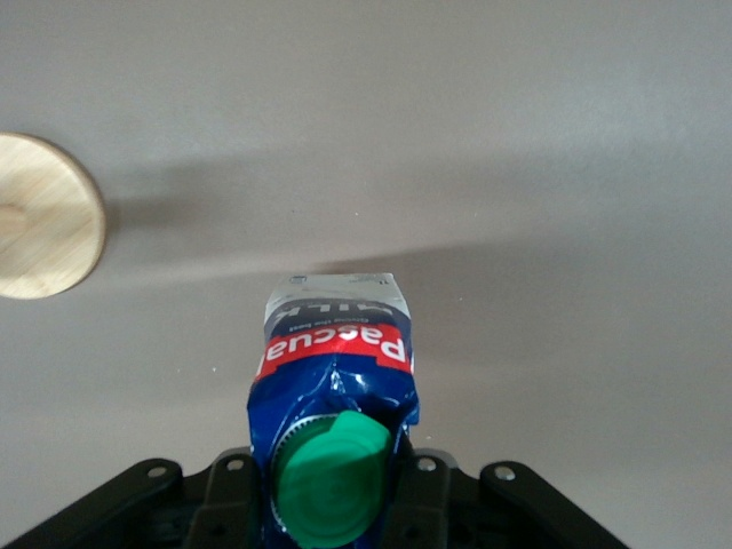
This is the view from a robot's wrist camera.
Operator: Give the pixel coordinates of a carton.
Robot: (332, 366)
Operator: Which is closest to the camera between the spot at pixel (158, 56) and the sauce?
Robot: sauce not visible
Operator: Can you tell how far the spot at pixel (447, 315) is from the camera?
Robot: approximately 36.4 centimeters
Operator: From this vantage point, how far off is the spot at pixel (187, 261)?
Robot: approximately 34.7 centimeters
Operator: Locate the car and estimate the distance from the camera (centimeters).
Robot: not in view
